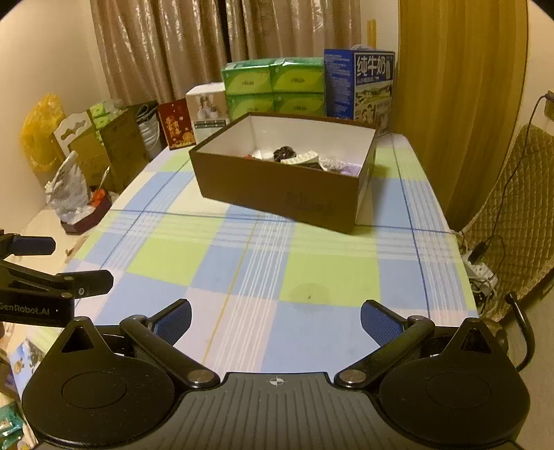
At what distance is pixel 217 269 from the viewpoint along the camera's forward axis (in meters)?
0.409

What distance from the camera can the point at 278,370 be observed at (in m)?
0.287

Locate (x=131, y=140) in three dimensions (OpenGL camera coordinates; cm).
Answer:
(-82.2, 56.7, -124.0)

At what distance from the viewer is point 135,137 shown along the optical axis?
4.217ft

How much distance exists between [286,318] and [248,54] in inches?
57.64

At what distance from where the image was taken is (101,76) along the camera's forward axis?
1362 millimetres

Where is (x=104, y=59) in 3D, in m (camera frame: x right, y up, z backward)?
(-1.260, 1.334, -1.245)

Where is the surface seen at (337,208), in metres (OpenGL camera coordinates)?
(0.102, 0.049, -0.406)

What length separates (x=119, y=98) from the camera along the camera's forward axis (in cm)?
152.9

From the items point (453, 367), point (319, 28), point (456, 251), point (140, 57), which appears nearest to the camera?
point (453, 367)

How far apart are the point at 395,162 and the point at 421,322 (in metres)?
0.609

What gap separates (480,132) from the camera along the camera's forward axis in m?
0.610

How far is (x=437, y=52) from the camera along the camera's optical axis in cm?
48.5

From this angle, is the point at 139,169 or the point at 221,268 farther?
the point at 139,169

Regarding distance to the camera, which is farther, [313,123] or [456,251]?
[313,123]

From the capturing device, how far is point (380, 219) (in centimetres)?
45.0

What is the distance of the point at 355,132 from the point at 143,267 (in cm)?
52.3

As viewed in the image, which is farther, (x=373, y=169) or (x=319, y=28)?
(x=319, y=28)

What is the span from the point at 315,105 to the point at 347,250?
0.401 m

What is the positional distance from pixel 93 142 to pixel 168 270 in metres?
1.058

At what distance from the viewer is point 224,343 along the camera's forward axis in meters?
0.320

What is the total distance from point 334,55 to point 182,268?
576 millimetres

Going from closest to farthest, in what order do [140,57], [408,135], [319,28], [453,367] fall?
[453,367]
[408,135]
[319,28]
[140,57]
